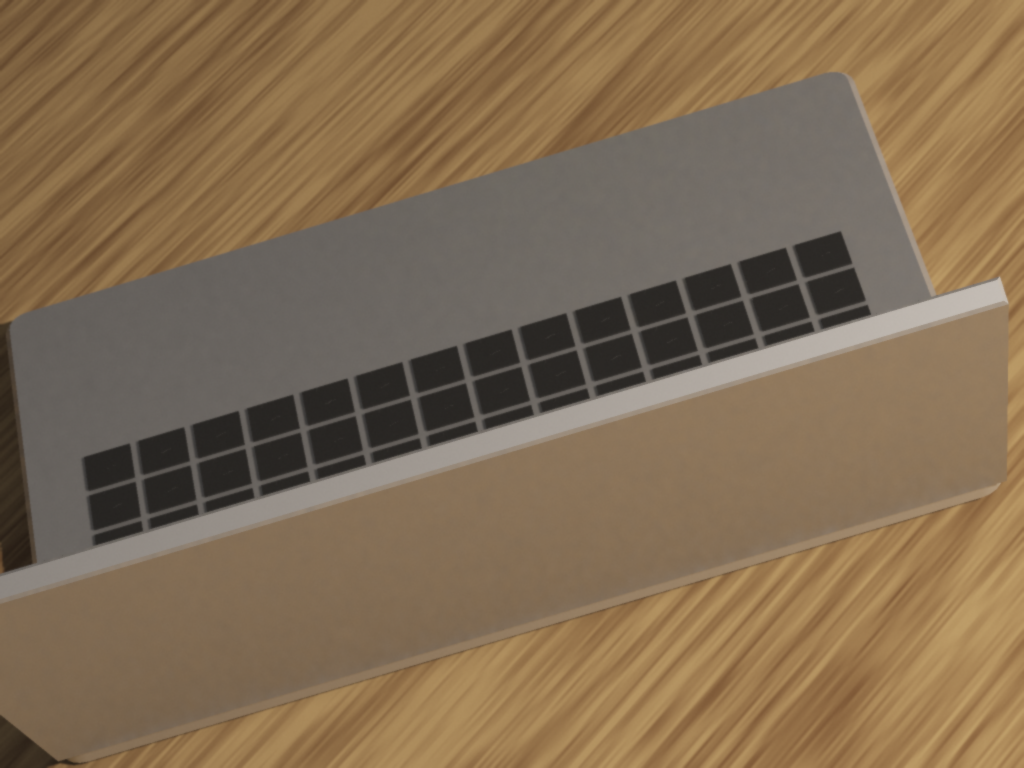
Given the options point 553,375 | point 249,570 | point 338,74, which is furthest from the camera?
point 338,74

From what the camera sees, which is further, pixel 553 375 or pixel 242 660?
pixel 553 375

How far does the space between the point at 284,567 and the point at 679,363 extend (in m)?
0.232

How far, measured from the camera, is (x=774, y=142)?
136.9 cm

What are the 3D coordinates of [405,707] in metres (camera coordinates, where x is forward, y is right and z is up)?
(1.241, -0.033, -0.100)

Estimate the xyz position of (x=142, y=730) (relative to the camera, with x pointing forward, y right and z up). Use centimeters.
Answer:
(124.2, -11.5, -10.7)

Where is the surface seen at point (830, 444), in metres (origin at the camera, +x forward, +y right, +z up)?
(1.143, 0.091, -0.017)

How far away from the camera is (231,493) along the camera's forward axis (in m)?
1.310

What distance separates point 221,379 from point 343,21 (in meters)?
0.199

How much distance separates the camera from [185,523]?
1.068 metres

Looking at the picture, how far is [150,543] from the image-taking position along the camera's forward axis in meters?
1.067

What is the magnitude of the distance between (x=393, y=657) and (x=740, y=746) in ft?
0.380

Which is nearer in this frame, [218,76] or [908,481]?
[908,481]

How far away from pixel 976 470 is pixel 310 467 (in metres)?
0.227

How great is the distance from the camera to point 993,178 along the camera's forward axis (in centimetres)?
134.8

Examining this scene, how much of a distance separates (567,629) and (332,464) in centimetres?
10.8

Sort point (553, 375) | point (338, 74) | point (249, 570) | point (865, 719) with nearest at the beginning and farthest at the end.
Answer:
point (249, 570) < point (865, 719) < point (553, 375) < point (338, 74)

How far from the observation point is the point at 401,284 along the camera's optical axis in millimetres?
1363

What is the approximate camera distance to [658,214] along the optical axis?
135.7 centimetres

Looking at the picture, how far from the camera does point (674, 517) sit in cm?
117.3

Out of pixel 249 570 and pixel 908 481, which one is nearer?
pixel 249 570

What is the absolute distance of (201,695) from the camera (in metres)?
1.220

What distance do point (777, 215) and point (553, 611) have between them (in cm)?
18.0
